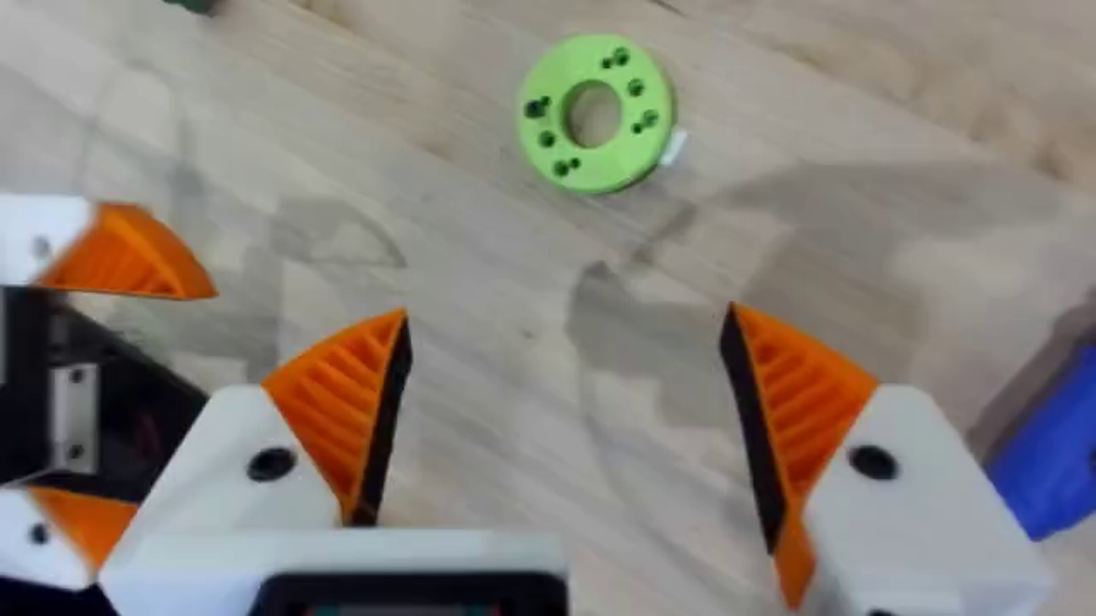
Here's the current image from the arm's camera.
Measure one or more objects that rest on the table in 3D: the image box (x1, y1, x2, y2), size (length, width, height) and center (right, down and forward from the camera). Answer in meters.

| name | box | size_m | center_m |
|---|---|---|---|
| green plastic ring | [517, 34, 675, 193] | [0.087, 0.086, 0.021] | [0.028, -0.111, 0.364] |

